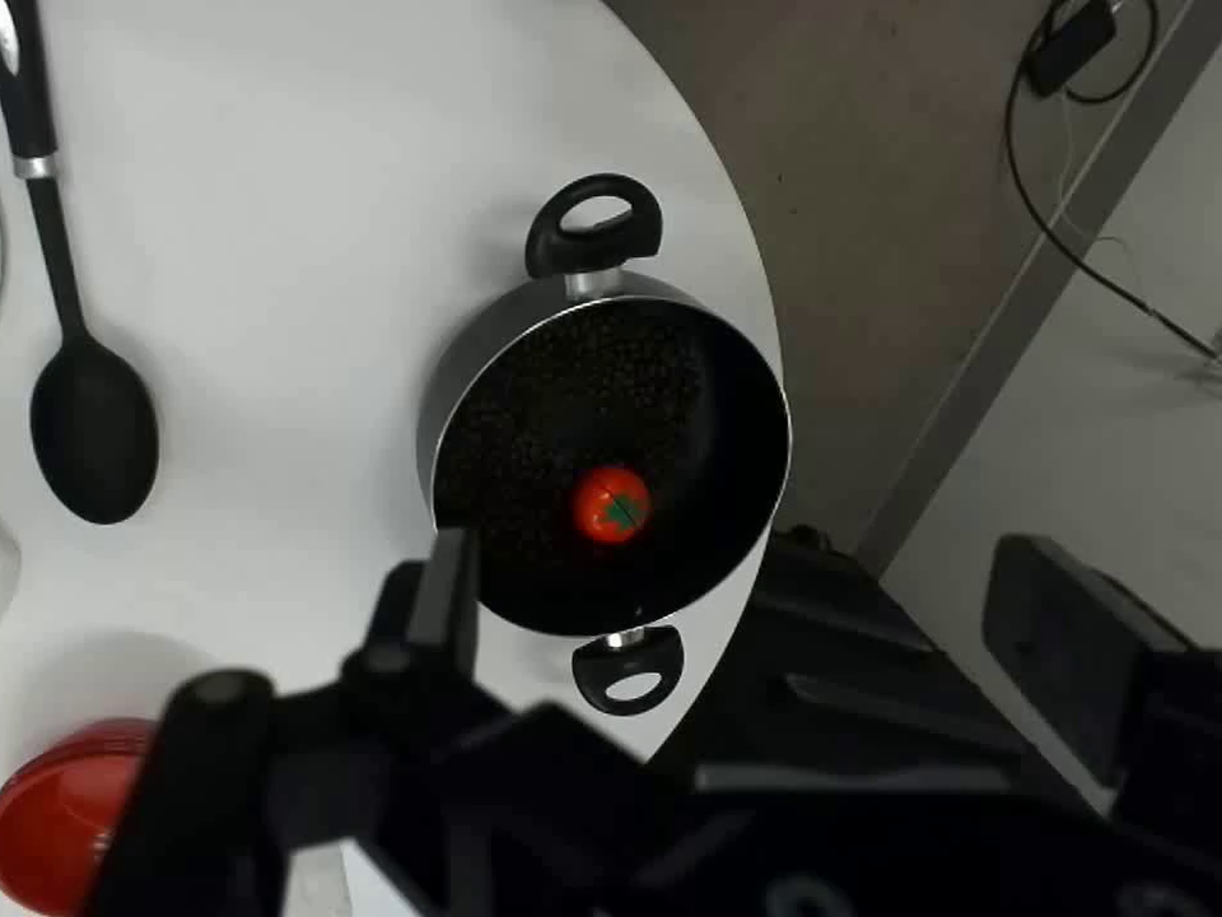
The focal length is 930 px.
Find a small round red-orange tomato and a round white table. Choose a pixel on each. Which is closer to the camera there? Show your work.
Small round red-orange tomato: pixel (611, 504), depth ≈ 68.8 cm
Round white table: pixel (298, 242), depth ≈ 59.1 cm
Depths: 59.1 < 68.8
Closer to the camera: round white table
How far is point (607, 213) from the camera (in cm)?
62.4
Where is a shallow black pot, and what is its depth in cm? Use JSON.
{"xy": [742, 414], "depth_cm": 70.1}
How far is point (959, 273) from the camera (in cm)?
160.7
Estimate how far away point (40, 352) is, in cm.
57.8
